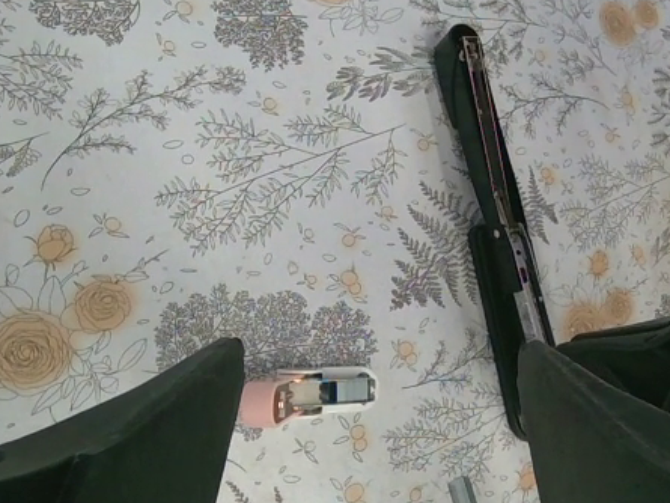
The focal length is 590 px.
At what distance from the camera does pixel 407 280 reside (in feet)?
1.263

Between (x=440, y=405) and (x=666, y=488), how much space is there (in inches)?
12.87

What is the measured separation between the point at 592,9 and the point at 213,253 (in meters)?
0.373

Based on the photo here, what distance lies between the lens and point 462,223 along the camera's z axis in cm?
40.5

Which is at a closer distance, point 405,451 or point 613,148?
point 405,451

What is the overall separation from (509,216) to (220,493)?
0.811 ft

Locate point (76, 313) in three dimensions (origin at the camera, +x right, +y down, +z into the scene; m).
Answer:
(-0.135, 0.033, 0.318)

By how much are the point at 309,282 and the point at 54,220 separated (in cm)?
14.1

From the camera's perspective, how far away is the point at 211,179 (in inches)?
13.80

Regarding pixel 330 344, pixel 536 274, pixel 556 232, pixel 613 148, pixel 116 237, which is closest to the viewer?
pixel 116 237

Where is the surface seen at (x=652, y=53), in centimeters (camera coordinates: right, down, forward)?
(27.9, -17.5, 49.5)

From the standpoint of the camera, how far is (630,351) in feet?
0.964

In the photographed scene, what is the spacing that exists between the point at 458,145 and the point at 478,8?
0.110 m

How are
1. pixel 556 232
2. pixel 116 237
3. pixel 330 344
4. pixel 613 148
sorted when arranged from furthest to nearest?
pixel 613 148
pixel 556 232
pixel 330 344
pixel 116 237

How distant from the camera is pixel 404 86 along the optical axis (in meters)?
0.402

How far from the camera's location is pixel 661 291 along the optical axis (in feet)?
1.523

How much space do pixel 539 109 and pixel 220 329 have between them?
0.947 feet

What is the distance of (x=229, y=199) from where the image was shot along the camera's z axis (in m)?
0.352

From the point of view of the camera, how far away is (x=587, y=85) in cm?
46.2

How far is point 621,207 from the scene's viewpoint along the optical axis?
0.460 m

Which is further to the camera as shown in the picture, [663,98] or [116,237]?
[663,98]

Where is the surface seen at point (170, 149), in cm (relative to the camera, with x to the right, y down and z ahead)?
(-9.2, -5.8, 34.5)

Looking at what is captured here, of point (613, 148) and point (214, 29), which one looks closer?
point (214, 29)
